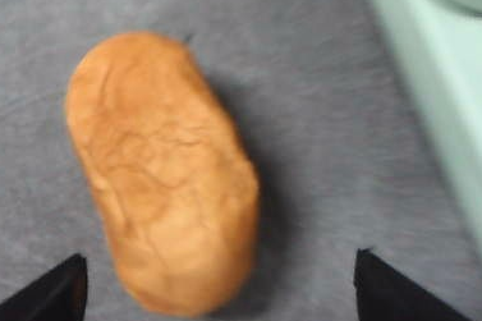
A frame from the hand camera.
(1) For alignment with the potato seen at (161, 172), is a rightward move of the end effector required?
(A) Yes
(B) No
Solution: (B)
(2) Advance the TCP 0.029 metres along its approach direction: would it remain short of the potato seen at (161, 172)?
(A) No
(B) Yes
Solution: (B)
